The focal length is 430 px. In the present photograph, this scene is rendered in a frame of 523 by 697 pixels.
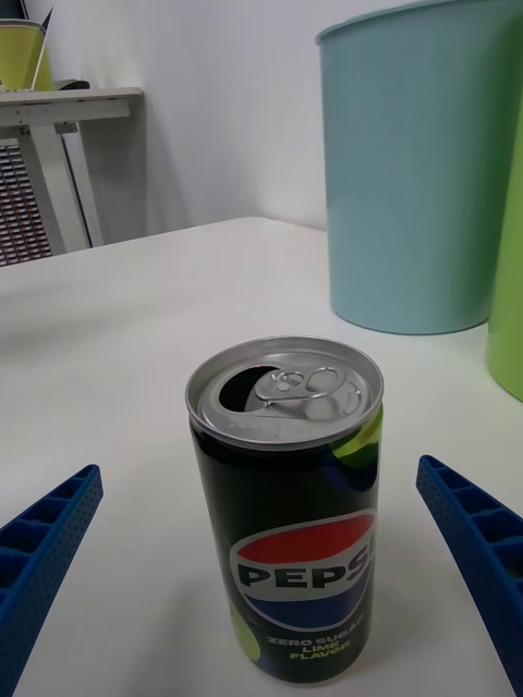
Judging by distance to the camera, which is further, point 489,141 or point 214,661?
point 489,141

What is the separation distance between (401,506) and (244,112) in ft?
2.774

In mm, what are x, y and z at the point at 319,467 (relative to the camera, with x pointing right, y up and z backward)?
(14, -26, -96)

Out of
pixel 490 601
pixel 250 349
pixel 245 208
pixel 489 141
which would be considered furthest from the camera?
pixel 245 208

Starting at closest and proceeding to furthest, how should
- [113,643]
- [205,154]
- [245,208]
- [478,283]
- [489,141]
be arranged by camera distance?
[113,643]
[489,141]
[478,283]
[245,208]
[205,154]

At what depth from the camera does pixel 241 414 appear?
10.6 centimetres

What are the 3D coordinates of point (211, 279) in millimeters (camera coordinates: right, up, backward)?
(-56, 90, -533)

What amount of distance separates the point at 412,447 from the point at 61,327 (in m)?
0.360

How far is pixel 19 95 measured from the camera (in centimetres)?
114.9

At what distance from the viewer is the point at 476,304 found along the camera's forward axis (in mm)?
339

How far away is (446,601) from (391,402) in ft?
0.429

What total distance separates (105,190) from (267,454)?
2.340m

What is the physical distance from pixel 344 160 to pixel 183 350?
19.7cm

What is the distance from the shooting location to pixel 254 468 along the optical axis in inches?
3.78

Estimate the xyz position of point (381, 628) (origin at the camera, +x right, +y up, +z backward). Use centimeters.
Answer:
(4.5, -9.9, -15.1)

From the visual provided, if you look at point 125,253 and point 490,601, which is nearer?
point 490,601

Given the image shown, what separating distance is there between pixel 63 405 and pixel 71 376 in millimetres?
44

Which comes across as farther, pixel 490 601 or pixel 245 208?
pixel 245 208

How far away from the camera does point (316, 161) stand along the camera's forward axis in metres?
0.696

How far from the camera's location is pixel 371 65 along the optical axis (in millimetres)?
275

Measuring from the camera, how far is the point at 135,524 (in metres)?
0.203

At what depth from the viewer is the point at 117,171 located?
5.971 feet

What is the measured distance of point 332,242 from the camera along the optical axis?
1.210 ft
